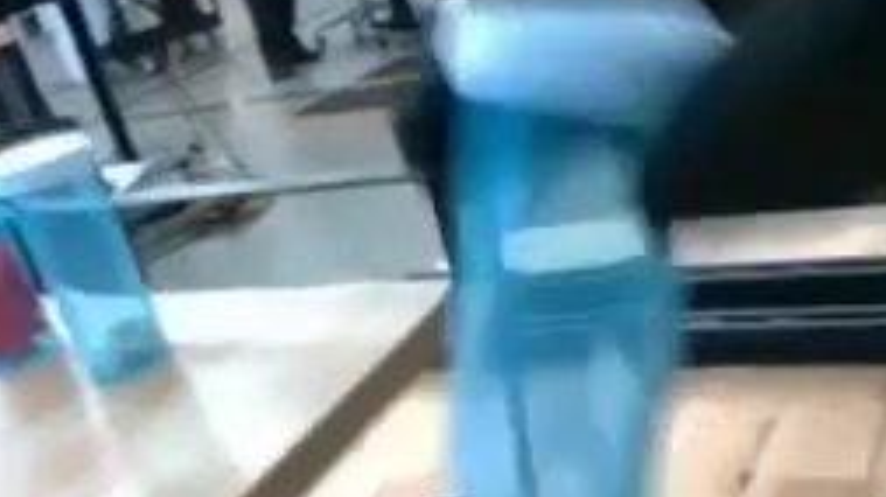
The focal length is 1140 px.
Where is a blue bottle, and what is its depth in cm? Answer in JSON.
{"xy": [47, 183], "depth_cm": 28.3}
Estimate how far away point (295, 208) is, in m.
3.819
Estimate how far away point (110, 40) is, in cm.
455.7
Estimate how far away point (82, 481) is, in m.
0.255
